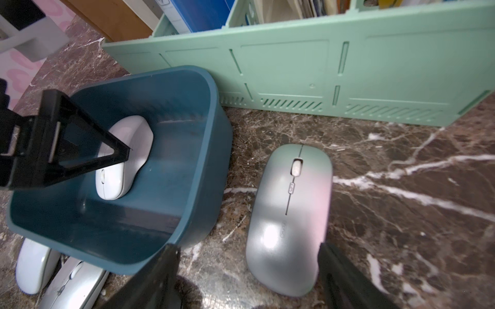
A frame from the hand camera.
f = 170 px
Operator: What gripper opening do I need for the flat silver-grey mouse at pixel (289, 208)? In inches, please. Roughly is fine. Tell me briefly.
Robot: The width across the flat silver-grey mouse at pixel (289, 208) works out to 2 in.
